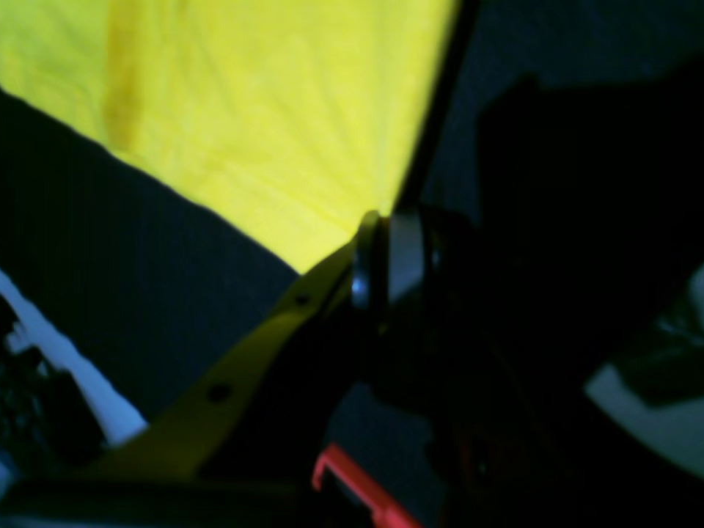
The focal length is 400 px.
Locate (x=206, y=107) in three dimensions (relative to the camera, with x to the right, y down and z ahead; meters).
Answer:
(-0.061, -0.067, 0.178)

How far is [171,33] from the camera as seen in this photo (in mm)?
177

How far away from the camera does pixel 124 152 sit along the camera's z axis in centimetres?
23.0

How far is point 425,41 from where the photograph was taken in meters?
0.113

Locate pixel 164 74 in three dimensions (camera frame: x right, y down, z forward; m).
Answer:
(-0.083, -0.085, 0.189)

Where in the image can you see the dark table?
[104, 272]

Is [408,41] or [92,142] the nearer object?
[408,41]

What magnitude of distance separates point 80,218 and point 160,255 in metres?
0.093

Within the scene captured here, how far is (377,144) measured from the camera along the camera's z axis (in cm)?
12.8

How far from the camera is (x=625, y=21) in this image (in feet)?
0.276

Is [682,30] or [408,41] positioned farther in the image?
[408,41]

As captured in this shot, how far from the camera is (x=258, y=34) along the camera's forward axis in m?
0.151

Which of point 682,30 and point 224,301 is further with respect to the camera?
point 224,301

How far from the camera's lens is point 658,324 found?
4.01 inches

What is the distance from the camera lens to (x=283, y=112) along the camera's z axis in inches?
5.89

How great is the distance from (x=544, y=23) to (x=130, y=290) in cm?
29.4

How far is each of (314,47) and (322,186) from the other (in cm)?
4.7

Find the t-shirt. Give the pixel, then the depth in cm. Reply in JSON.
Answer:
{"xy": [235, 118], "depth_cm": 16.6}
